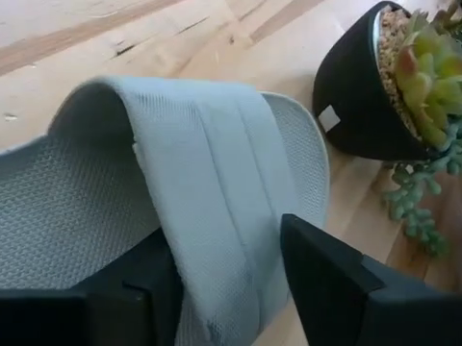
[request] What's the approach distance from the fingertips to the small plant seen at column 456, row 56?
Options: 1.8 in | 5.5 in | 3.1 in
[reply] 3.1 in
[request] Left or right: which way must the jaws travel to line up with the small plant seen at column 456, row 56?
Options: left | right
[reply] right
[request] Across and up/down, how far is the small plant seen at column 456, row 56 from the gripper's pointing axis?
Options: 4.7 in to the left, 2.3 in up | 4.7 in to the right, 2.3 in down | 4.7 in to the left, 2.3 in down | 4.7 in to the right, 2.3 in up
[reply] 4.7 in to the right, 2.3 in up
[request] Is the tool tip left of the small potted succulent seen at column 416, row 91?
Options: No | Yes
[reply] Yes
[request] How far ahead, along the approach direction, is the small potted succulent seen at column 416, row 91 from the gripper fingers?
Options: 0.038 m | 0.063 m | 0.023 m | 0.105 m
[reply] 0.063 m
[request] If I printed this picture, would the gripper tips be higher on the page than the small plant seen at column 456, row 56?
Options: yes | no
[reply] no
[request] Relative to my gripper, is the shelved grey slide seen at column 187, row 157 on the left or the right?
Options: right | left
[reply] left
